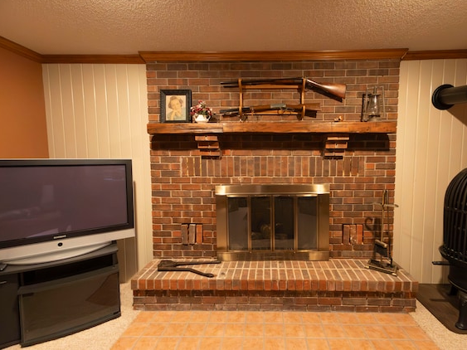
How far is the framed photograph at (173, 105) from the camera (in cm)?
243.8
